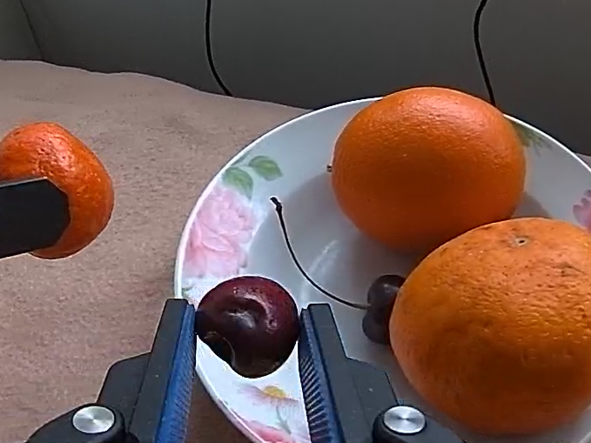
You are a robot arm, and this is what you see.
Query: Looking at this photo, which side of the dark cherry at (248, 325) holds the stemmed cherry at (379, 305), right or left?
a: left
b: right
Result: b
Query: As a shutter curtain closes across the frame starting from the right, which is hidden last, the stemmed cherry at (379, 305) or the dark cherry at (248, 325)?
a: the stemmed cherry
b: the dark cherry
Result: b
Query: Suppose a cable pulls the dark cherry at (248, 325) and the stemmed cherry at (379, 305) toward the lens at the same speed. Does the dark cherry at (248, 325) arrive first?
a: no
b: yes
Result: b
